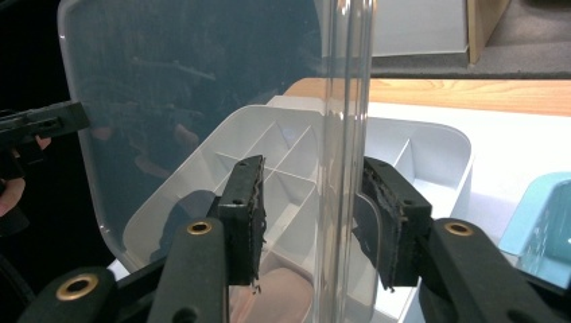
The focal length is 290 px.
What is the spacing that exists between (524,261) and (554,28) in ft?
5.13

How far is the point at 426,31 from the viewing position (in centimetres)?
128.8

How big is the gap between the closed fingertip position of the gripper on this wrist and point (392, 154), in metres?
0.21

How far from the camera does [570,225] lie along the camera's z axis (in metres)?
0.19

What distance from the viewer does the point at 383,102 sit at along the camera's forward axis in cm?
42.5

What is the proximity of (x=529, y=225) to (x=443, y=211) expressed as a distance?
109mm

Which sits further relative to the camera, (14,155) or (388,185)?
(14,155)

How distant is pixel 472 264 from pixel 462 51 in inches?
59.47

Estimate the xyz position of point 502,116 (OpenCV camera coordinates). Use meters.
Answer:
(0.239, -0.050, 0.317)

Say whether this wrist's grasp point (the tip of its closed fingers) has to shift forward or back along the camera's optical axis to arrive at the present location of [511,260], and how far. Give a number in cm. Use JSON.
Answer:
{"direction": "forward", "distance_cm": 4.2}

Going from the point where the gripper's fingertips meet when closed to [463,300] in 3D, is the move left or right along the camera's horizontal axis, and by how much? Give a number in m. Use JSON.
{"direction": "right", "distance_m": 0.023}

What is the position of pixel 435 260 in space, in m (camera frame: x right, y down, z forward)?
(0.033, 0.022, 0.064)

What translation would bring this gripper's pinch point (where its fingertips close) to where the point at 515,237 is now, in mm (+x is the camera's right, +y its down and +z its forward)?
(118, 33, 47)

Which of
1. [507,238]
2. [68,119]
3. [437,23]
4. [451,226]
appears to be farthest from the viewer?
[437,23]

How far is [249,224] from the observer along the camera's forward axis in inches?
2.91

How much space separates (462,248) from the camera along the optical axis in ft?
0.20

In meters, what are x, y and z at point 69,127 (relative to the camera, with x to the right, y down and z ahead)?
(-0.194, -0.032, 0.263)

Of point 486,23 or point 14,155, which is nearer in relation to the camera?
point 14,155

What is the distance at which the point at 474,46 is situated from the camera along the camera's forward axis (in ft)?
4.05

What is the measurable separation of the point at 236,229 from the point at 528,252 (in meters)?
0.18

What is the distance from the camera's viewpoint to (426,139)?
260mm

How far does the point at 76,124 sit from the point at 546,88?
0.50 meters

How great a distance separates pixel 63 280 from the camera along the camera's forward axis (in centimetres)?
5.5

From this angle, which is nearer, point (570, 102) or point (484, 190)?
point (484, 190)

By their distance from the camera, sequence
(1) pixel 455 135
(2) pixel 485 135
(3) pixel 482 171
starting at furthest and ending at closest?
(2) pixel 485 135
(3) pixel 482 171
(1) pixel 455 135

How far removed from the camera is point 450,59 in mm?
1318

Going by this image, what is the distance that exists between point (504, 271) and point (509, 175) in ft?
0.90
